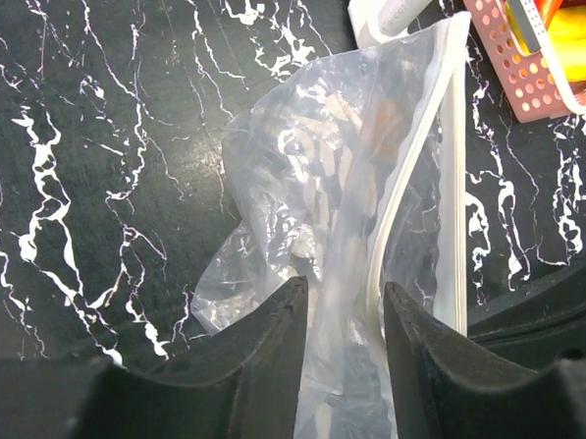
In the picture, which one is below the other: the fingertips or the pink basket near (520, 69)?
the fingertips
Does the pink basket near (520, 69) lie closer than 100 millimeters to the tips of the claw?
no
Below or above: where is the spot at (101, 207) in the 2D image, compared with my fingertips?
above
